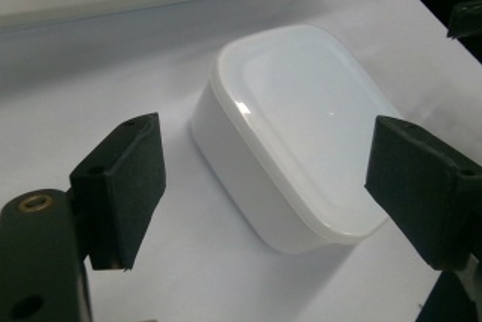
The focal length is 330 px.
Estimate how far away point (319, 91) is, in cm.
19.2
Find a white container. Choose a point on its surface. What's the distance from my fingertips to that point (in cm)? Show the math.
Where the fingertips would meet: pixel (259, 131), depth: about 10.8 cm
White container: pixel (292, 103), depth: about 17.8 cm
Ahead = object depth - fingertip depth = 17.8 - 10.8 = 7.0 cm
Right of the fingertips: about 2.1 cm
Down from the fingertips: about -1.8 cm
Distance = sqrt(ahead^2 + right^2 + down^2) = sqrt(7.0^2 + 2.1^2 + (-1.8)^2) = 7.5 cm
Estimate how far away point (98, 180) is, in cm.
6.9
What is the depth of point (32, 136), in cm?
17.3
